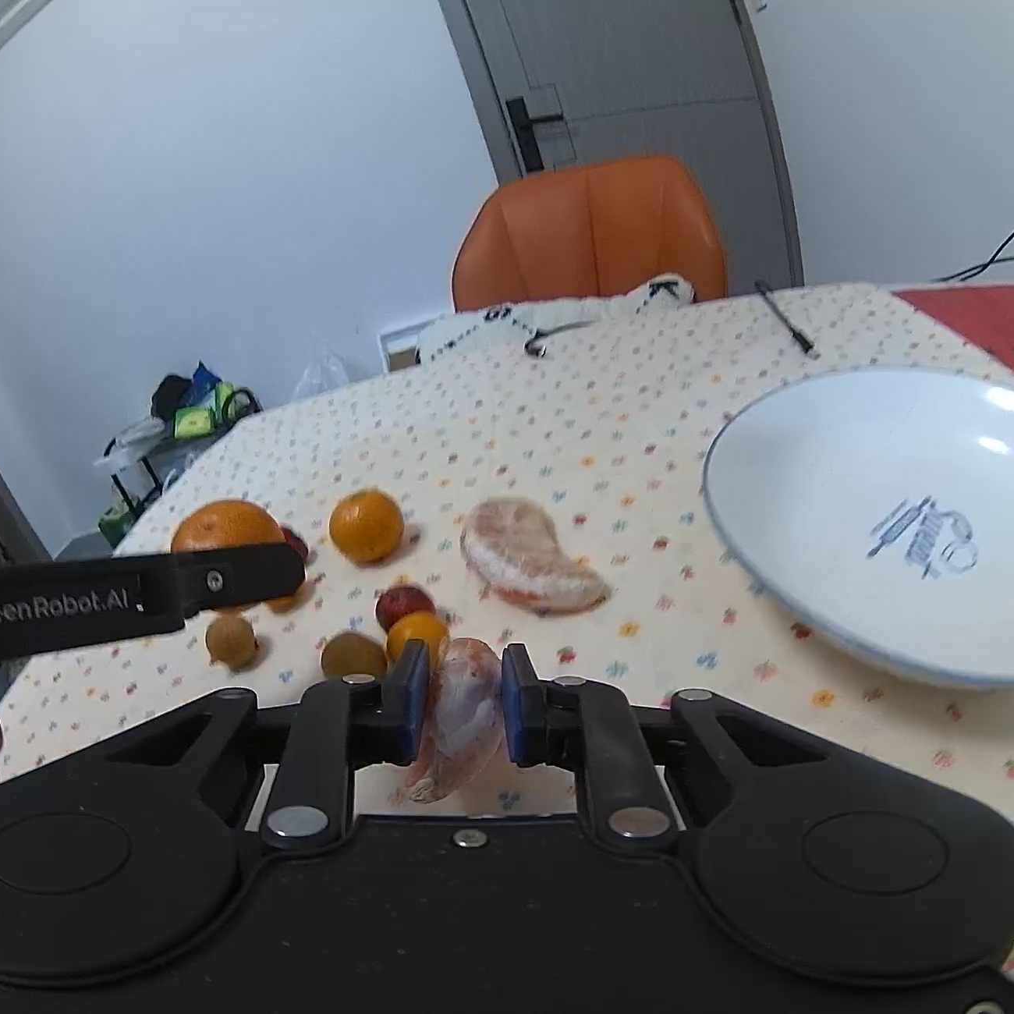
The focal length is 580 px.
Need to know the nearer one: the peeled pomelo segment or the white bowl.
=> The peeled pomelo segment
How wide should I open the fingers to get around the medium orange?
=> Around 4.0 cm
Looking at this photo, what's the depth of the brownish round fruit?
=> Around 21.8 cm
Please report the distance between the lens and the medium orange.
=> Around 29.5 cm
